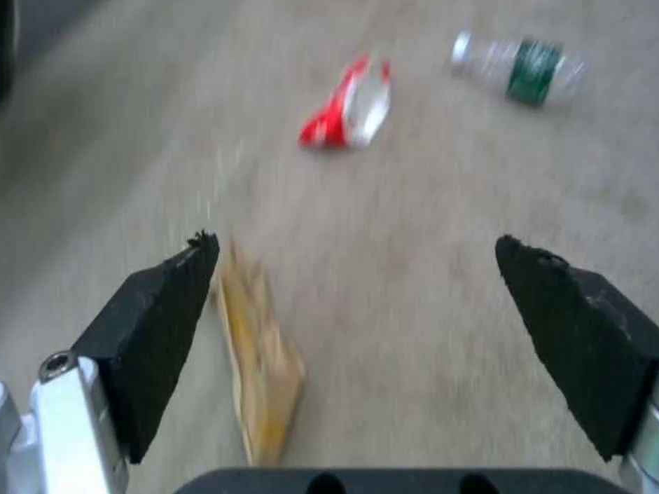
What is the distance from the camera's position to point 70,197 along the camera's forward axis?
0.480 m

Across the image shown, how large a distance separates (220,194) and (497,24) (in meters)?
0.498

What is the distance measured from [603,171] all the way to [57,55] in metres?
0.883

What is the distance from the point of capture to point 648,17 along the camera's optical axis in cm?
54.8

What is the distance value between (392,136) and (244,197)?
0.710ft

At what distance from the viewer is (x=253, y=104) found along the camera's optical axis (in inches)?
20.86

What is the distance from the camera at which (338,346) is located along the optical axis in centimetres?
37.4

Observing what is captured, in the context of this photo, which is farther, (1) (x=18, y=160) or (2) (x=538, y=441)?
(1) (x=18, y=160)

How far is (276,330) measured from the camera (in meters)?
0.339

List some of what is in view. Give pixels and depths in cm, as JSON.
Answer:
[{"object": "brown paper", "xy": [263, 366], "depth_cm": 32.9}]

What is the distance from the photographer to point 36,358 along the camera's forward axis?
391 mm

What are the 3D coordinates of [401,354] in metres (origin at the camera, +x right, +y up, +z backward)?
(0.078, -0.086, -0.366)

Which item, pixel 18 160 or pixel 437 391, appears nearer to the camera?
pixel 437 391

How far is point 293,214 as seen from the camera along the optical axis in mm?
446

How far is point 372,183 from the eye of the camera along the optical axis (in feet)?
1.495

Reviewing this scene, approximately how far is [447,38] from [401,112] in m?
0.152

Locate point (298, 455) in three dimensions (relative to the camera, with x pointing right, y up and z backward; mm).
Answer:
(-30, -154, -335)

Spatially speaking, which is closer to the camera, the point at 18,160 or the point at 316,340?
the point at 316,340
